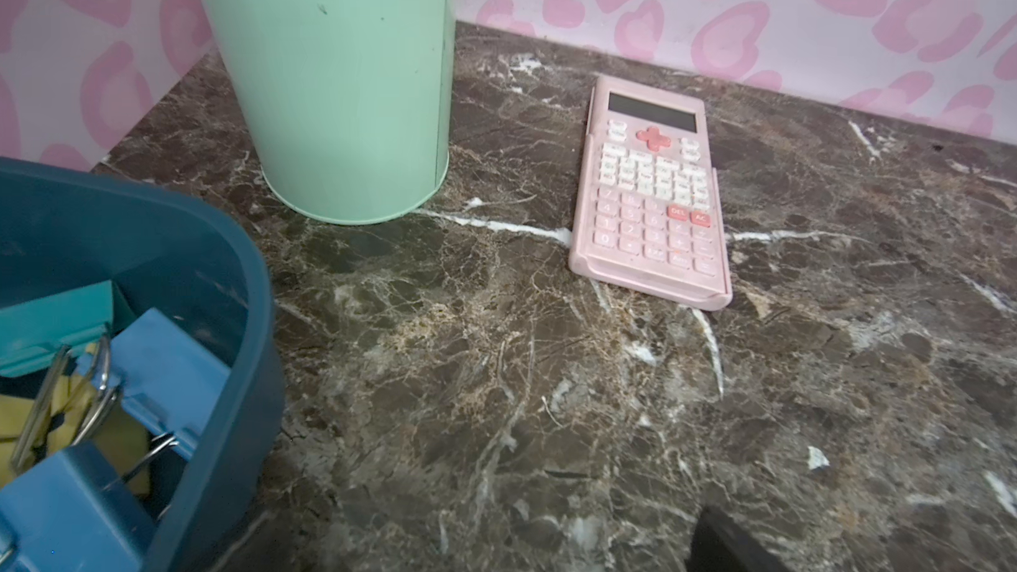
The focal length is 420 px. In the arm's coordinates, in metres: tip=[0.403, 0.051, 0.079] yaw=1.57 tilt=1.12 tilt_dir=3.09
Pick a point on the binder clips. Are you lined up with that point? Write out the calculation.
Binder clips: at (64, 384)
Going straight down, the gripper lands at: (465, 562)
Offset right in the image: about -0.143 m
Offset up in the image: about 0.047 m
Image right, in the arm's axes = (cos(yaw), sin(yaw)) = (cos(1.57), sin(1.57)) = (0.001, 1.000)
Image up, in the arm's axes = (-sin(yaw), cos(yaw)) = (-1.000, 0.001)
Move = offset right * image right + offset up * image up = -0.143 * (0.001, 1.000) + 0.047 * (-1.000, 0.001) = (-0.047, -0.143) m
Goal = tip + move = (0.403, 0.051) + (-0.047, -0.143) = (0.356, -0.092) m
Length of the move = sqrt((-0.047)^2 + (-0.143)^2) = 0.151 m
Lined up (within 0.02 m)? 0.151 >= 0.02, so no
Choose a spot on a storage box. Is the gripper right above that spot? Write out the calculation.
Storage box: at (255, 331)
Going straight down, the gripper lands at: (465, 562)
Offset right in the image: about -0.063 m
Offset up in the image: about 0.042 m
Image right, in the arm's axes = (cos(yaw), sin(yaw)) = (cos(1.57), sin(1.57)) = (0.001, 1.000)
Image up, in the arm's axes = (-sin(yaw), cos(yaw)) = (-1.000, 0.001)
Move = offset right * image right + offset up * image up = -0.063 * (0.001, 1.000) + 0.042 * (-1.000, 0.001) = (-0.042, -0.063) m
Goal = tip + move = (0.403, 0.051) + (-0.042, -0.063) = (0.361, -0.012) m
Length of the move = sqrt((-0.042)^2 + (-0.063)^2) = 0.076 m
Lined up (within 0.02 m)? 0.076 >= 0.02, so no
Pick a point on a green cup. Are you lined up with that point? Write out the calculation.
Green cup: at (341, 79)
Going straight down, the gripper lands at: (465, 562)
Offset right in the image: about -0.056 m
Offset up in the image: about 0.135 m
Image right, in the arm's axes = (cos(yaw), sin(yaw)) = (cos(1.57), sin(1.57)) = (0.001, 1.000)
Image up, in the arm's axes = (-sin(yaw), cos(yaw)) = (-1.000, 0.001)
Move = offset right * image right + offset up * image up = -0.056 * (0.001, 1.000) + 0.135 * (-1.000, 0.001) = (-0.135, -0.056) m
Goal = tip + move = (0.403, 0.051) + (-0.135, -0.056) = (0.268, -0.005) m
Length of the move = sqrt((-0.135)^2 + (-0.056)^2) = 0.146 m
Lined up (within 0.02 m)? 0.146 >= 0.02, so no
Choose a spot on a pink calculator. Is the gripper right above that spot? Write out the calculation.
Pink calculator: at (652, 195)
Going straight down, the gripper lands at: (465, 562)
Offset right in the image: about 0.098 m
Offset up in the image: about 0.163 m
Image right, in the arm's axes = (cos(yaw), sin(yaw)) = (cos(1.57), sin(1.57)) = (0.001, 1.000)
Image up, in the arm's axes = (-sin(yaw), cos(yaw)) = (-1.000, 0.001)
Move = offset right * image right + offset up * image up = 0.098 * (0.001, 1.000) + 0.163 * (-1.000, 0.001) = (-0.163, 0.098) m
Goal = tip + move = (0.403, 0.051) + (-0.163, 0.098) = (0.240, 0.149) m
Length of the move = sqrt((-0.163)^2 + 0.098^2) = 0.190 m
Lined up (within 0.02 m)? 0.190 >= 0.02, so no
